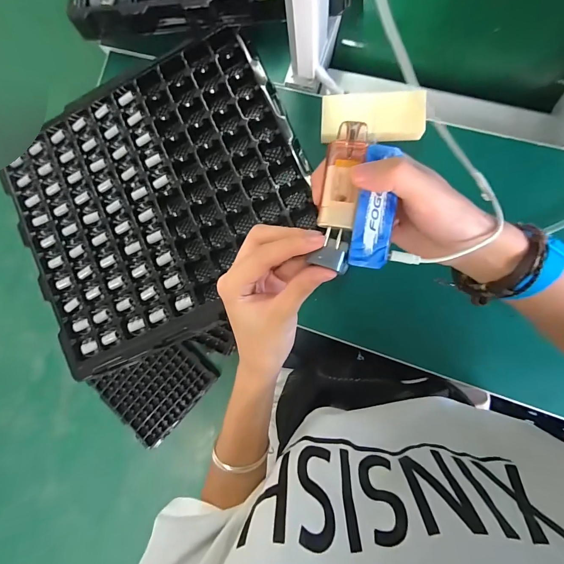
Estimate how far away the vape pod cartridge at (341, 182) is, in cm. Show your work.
Edges: (352, 121), (333, 228)
Physical span ~ 7.3 cm
Span in pixels = sqrt((352 - 333)**2 + (228 - 121)**2) = 109 px
Focal length ~ 330 px
Depth = focal length * physical span / span in pixels = 330 * 7.3 / 109 = 22.1 cm
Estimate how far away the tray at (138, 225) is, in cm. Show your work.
Edges: (41, 291), (305, 164)
Physical span ~ 38.9 cm
Span in pixels = sqrt((305 - 41)**2 + (291 - 164)**2) = 293 px
Depth = focal length * physical span / span in pixels = 330 * 38.9 / 293 = 43.8 cm
